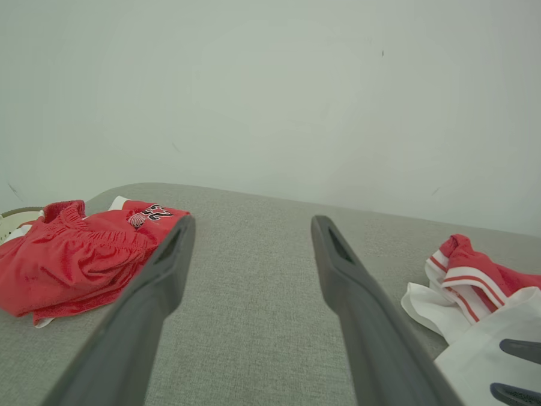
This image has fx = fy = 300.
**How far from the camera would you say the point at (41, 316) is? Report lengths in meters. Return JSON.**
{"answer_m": 0.214}

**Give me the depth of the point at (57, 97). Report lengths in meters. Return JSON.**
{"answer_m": 0.585}

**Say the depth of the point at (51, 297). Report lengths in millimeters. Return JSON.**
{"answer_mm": 211}

